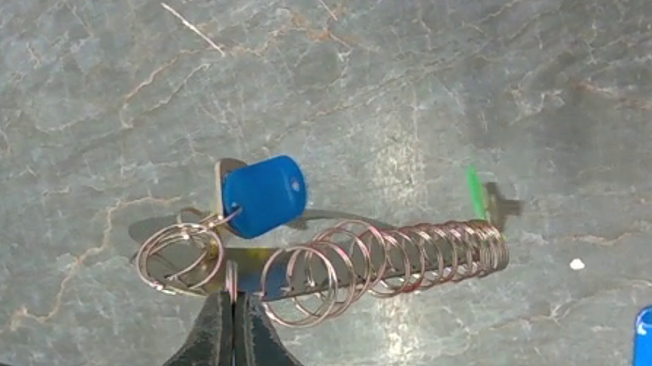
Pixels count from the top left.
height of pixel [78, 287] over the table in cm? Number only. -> 0.0
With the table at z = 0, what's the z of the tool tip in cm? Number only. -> 28.9
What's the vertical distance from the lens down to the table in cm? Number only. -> 41.2
